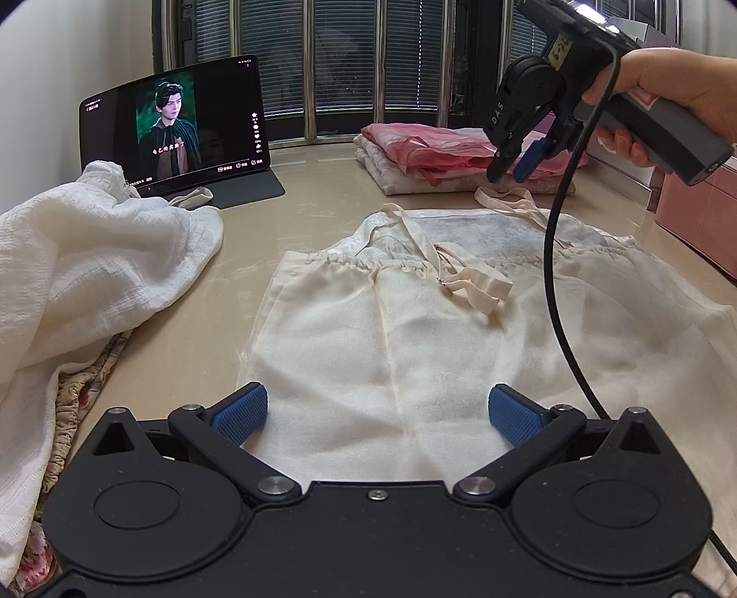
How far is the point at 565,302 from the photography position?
0.21 meters

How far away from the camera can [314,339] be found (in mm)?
185

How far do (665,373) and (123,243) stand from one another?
1.172 feet

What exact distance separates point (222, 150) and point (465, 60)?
561 mm

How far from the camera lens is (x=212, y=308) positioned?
0.681 feet

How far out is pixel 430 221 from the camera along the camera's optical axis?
0.30 metres

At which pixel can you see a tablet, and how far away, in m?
(175,124), 0.374 m

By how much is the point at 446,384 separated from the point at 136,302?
187 millimetres

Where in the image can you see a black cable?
[549,277]

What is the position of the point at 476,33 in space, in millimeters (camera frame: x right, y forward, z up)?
(219, 551, 583)

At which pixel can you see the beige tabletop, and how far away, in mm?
[258,230], 296 mm

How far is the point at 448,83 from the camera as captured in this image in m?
0.56

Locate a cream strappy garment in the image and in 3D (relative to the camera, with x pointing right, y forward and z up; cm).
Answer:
[415,345], at (2.1, 18.3, -2.4)

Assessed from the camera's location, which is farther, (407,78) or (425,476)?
(407,78)

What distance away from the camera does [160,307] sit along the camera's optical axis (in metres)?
0.19

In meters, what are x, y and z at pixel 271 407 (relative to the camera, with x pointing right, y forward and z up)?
(-0.049, 0.150, -0.050)

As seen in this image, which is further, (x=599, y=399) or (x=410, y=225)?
(x=410, y=225)

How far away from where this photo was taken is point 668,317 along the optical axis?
201 mm

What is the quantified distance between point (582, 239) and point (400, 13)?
614 mm

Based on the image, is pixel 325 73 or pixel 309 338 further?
pixel 325 73

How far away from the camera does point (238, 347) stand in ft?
0.59
